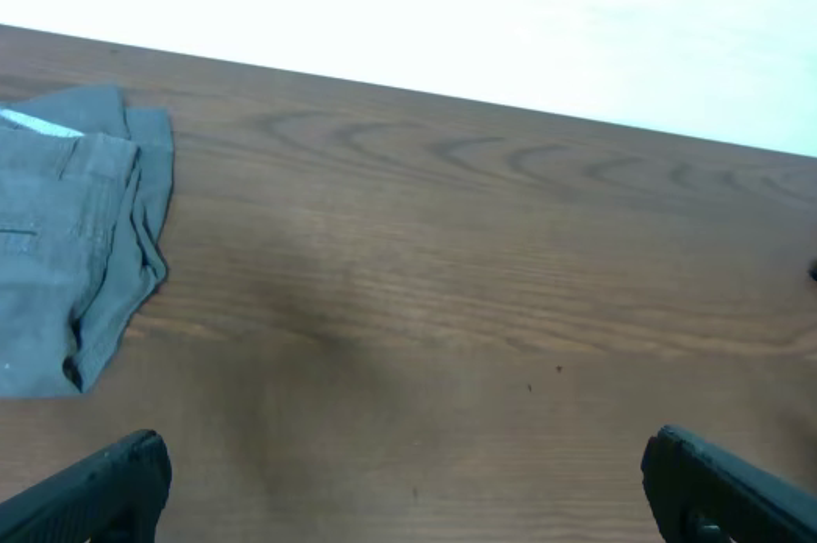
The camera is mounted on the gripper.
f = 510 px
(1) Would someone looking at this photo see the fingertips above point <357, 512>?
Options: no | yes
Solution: yes
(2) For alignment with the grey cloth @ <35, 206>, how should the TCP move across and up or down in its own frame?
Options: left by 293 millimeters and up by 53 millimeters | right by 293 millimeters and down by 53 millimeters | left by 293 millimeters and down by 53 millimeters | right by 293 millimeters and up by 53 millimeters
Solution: left by 293 millimeters and down by 53 millimeters
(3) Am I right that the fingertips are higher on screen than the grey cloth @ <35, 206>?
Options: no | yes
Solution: no
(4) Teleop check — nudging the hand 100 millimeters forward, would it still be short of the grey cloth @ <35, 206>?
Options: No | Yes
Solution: Yes
